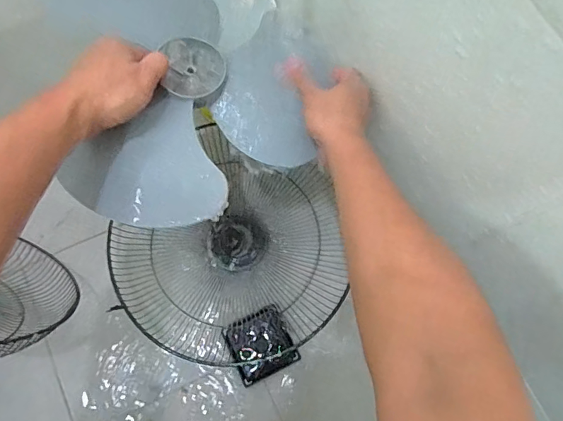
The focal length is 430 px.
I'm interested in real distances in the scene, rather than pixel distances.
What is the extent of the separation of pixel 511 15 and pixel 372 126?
0.26 meters

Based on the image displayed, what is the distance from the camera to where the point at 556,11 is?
0.26 meters

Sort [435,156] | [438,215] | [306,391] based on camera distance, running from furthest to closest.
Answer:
[306,391] > [438,215] > [435,156]

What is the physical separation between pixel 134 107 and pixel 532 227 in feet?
1.20

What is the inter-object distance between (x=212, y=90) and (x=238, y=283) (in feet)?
1.19

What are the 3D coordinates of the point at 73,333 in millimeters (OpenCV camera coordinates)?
(-338, 199, 701)

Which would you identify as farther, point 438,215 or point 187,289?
point 187,289

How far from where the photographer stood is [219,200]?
1.407 ft

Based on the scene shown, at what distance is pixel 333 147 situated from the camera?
1.472ft

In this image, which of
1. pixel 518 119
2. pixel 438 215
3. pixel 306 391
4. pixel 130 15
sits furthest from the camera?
pixel 306 391

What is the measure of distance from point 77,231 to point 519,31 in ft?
2.28

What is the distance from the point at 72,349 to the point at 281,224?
39.5 centimetres

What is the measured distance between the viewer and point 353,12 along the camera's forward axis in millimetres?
477

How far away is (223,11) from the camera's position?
0.68 metres

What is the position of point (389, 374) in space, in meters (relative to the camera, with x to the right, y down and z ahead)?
(0.072, 0.110, 0.289)

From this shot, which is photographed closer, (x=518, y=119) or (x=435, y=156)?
(x=518, y=119)

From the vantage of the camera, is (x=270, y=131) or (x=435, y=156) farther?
(x=270, y=131)

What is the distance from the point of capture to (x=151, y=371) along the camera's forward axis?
69.2cm

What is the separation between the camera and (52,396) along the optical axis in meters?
0.67

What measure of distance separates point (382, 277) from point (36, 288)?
2.035 ft

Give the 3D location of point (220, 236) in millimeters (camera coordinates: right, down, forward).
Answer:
(-106, 45, 748)

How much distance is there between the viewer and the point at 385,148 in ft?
1.76

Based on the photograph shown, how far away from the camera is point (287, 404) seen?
2.239 feet
